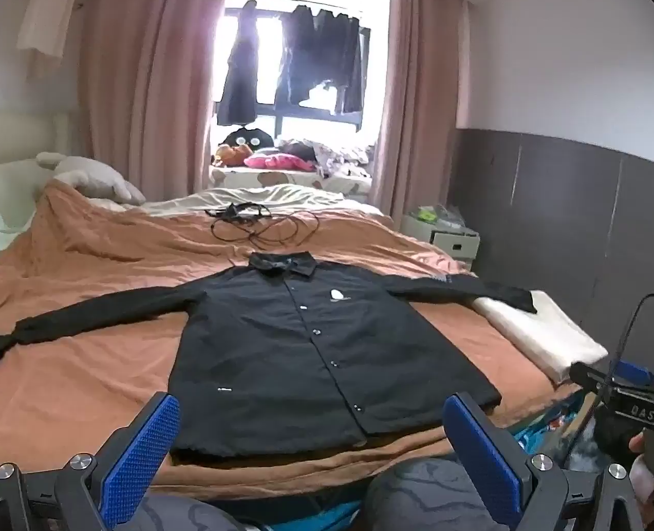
> In this picture, how far from the camera is point [105, 498]? No need to be exact.
Depth: 48mm.
> How much distance lies between point [242, 361] and point [109, 259], point to point? No need to be exact.
The distance is about 709mm.
> What's the distance from my viewpoint to point [271, 239]? No need to be exact.
1104mm.
